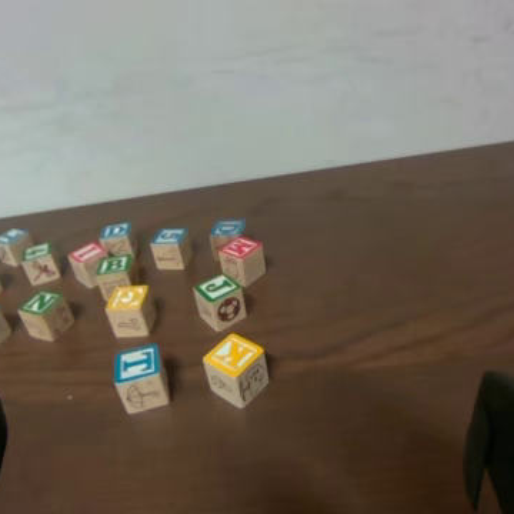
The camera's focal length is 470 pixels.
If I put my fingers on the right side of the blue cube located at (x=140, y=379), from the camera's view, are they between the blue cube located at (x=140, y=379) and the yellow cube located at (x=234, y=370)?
yes

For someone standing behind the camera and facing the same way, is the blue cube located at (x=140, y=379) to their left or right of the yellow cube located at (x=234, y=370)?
left

